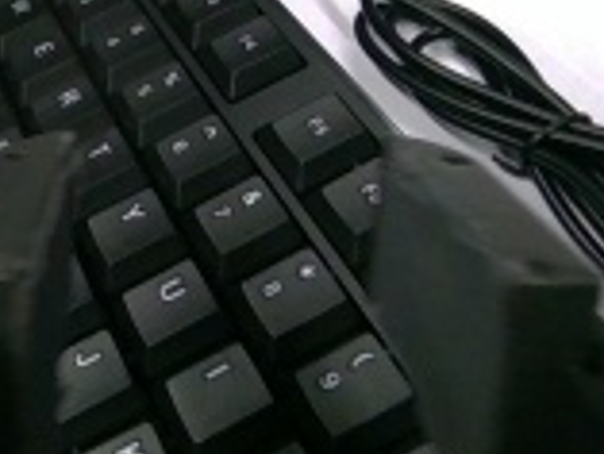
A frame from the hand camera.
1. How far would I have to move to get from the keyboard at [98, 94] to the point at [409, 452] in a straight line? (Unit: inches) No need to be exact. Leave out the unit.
4
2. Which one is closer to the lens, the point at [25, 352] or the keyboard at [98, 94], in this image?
point at [25, 352]
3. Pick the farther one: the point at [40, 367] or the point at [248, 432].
point at [248, 432]
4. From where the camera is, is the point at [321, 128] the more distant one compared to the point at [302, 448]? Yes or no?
yes
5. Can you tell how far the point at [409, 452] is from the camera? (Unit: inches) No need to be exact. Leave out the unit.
5
